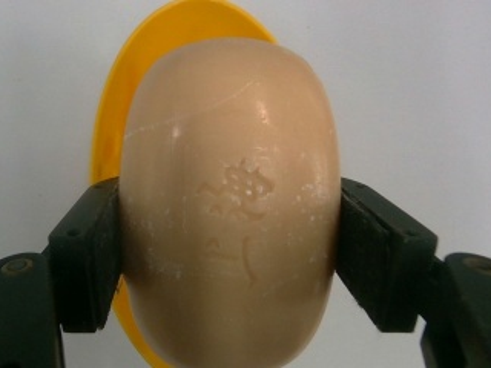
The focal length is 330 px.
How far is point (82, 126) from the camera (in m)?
0.151
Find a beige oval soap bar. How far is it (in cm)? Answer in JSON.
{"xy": [229, 170], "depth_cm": 7.4}
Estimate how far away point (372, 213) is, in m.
0.079
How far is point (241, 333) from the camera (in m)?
0.080
